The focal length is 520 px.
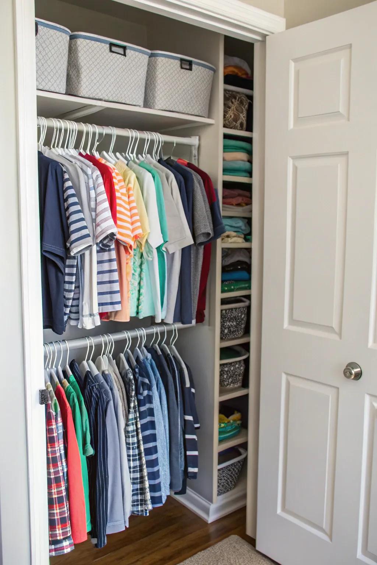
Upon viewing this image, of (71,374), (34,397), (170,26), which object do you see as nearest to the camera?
(34,397)

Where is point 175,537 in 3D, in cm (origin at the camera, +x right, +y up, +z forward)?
(-6, -117, 237)

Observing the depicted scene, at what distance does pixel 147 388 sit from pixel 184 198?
81 cm

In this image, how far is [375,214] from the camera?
1.71 metres

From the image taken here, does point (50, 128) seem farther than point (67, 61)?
Yes

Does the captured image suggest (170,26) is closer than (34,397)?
No

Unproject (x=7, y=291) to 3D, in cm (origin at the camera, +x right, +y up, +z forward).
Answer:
(-55, -3, 156)

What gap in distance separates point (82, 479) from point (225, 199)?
1364mm

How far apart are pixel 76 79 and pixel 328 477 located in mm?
1745

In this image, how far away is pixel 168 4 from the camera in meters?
1.75

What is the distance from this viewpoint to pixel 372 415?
5.83 ft

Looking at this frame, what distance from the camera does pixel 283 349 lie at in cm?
205

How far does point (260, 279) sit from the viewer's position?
217cm

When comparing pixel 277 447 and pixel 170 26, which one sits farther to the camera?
pixel 170 26

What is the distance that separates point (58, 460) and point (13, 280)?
27.2 inches

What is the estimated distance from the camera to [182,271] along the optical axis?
219 cm

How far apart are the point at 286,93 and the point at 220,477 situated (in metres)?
1.79

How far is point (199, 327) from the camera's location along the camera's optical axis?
248 centimetres

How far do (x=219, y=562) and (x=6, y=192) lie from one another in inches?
67.9

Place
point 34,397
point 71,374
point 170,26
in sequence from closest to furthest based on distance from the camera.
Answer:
point 34,397, point 71,374, point 170,26

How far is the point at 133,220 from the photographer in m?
1.94

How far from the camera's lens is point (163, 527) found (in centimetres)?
245

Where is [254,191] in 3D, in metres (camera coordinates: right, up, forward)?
(0.28, 0.38, 2.16)
